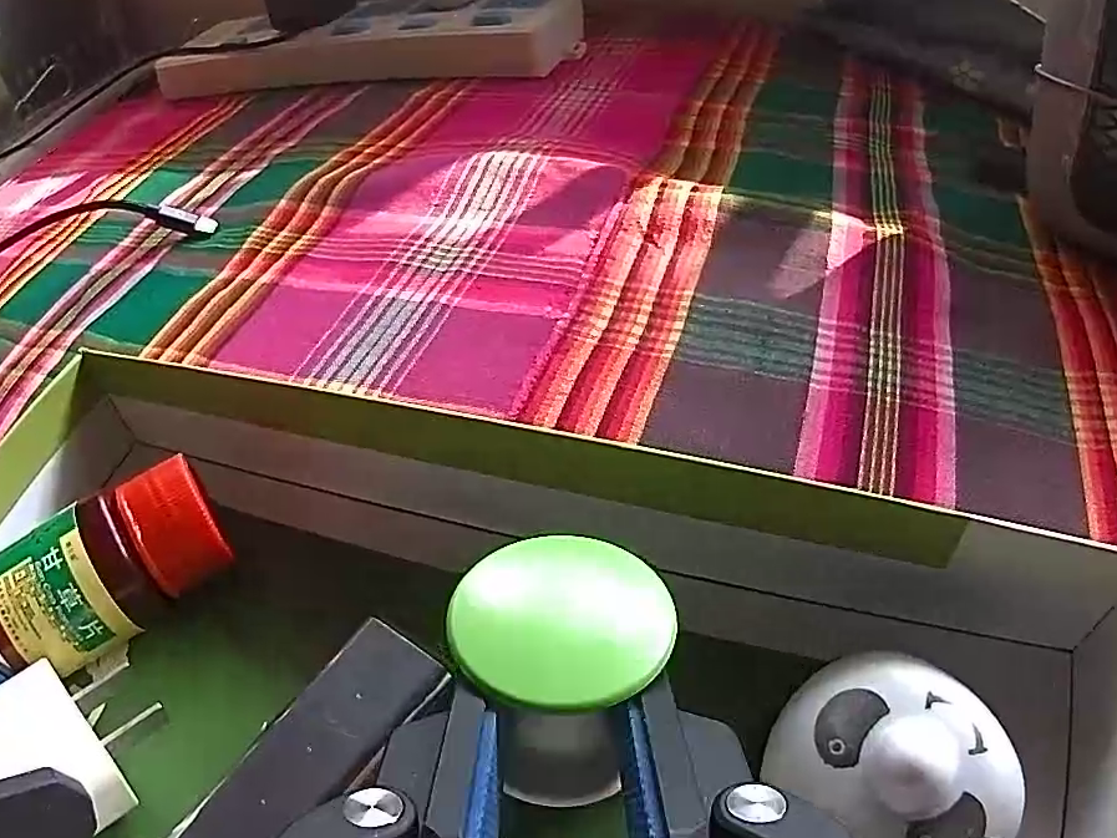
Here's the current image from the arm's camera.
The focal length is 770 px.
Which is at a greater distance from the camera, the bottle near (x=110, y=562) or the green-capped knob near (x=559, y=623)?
The bottle.

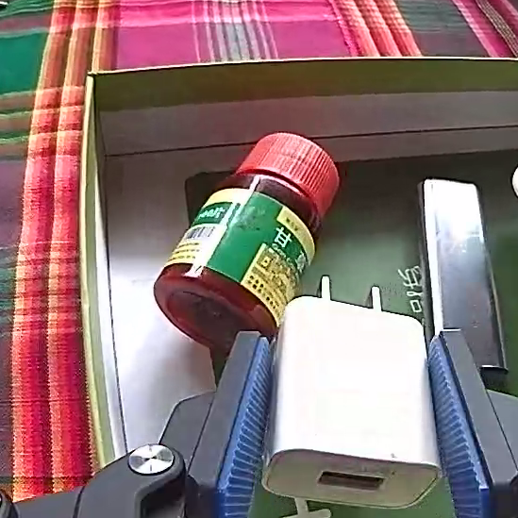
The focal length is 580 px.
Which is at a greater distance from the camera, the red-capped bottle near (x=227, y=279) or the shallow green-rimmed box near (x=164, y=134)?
The shallow green-rimmed box.

